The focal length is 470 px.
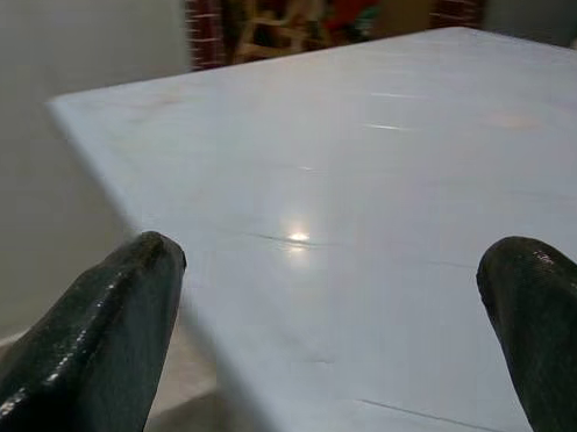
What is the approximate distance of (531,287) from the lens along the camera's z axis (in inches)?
3.28

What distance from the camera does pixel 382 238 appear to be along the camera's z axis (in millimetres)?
292

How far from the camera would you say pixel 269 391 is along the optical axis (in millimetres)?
196

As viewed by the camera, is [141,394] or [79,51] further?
[79,51]

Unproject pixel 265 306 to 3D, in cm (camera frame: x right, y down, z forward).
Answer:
(-1.2, 4.6, 24.2)

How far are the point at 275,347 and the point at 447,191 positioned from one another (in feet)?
0.638

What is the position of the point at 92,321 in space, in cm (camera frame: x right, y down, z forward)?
(-2.7, 1.5, 6.6)

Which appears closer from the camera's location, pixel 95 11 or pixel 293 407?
pixel 293 407

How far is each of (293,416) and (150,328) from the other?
121mm

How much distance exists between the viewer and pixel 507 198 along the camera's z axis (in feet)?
1.102

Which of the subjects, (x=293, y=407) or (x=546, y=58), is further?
(x=546, y=58)

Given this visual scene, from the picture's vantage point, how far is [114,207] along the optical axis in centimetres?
35.6

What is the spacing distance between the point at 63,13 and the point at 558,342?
3.470 feet

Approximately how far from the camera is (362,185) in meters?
0.357

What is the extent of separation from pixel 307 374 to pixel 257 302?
5.4 centimetres

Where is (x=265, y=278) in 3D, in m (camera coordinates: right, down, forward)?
(-0.013, 0.034, 0.262)

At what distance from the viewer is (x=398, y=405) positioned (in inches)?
7.38

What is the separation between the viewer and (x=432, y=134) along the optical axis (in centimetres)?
44.3

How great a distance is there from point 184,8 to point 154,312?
3.514 ft

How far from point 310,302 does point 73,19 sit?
922 mm

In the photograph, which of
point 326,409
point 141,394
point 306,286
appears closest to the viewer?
point 141,394

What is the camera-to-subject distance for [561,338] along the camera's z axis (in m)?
0.074

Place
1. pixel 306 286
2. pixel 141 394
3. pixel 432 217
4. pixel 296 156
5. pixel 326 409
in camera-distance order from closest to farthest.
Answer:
1. pixel 141 394
2. pixel 326 409
3. pixel 306 286
4. pixel 432 217
5. pixel 296 156
